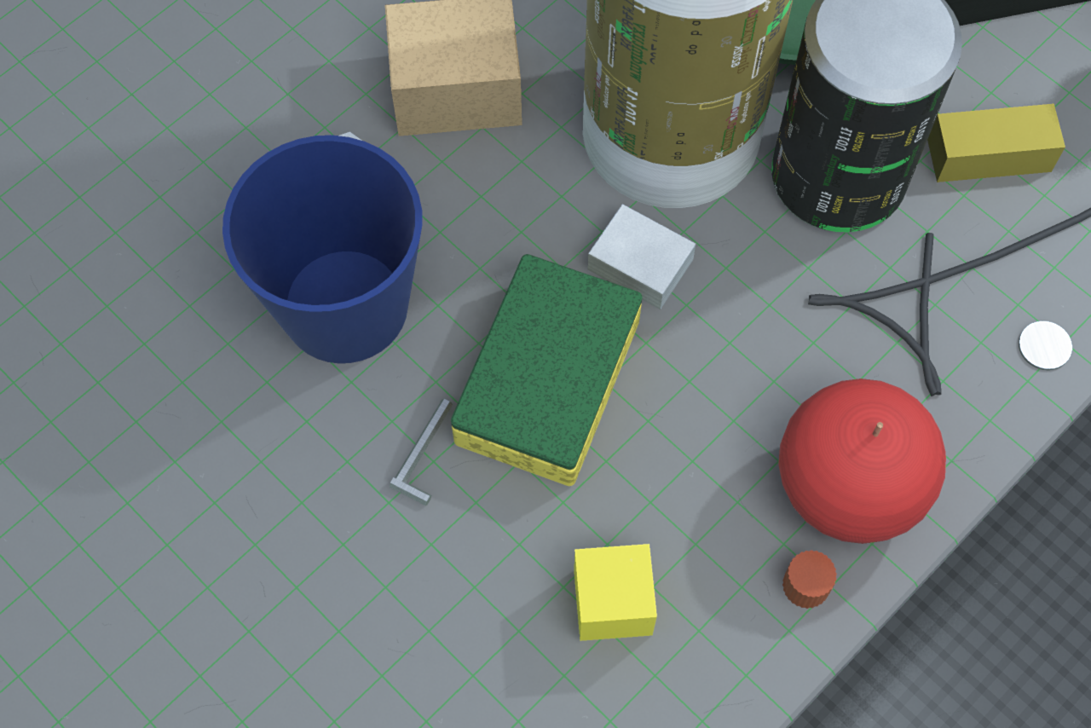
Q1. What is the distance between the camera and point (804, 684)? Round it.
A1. About 0.70 m.

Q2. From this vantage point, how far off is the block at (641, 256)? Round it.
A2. About 0.76 m.

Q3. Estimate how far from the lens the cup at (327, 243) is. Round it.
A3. About 0.77 m.

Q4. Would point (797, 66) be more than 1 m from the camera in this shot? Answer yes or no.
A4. No.

